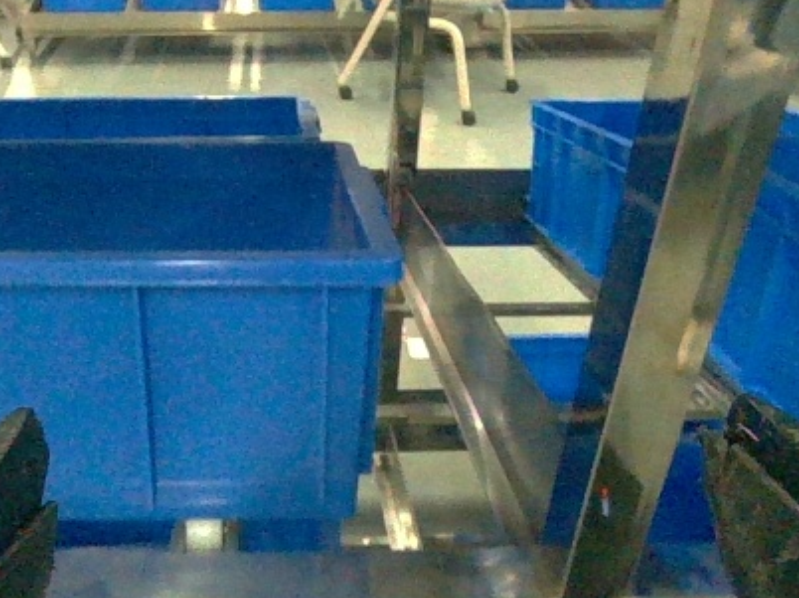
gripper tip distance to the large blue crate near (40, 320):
13.9 in
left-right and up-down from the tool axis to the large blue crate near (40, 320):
5.9 in to the left; 6.7 in down
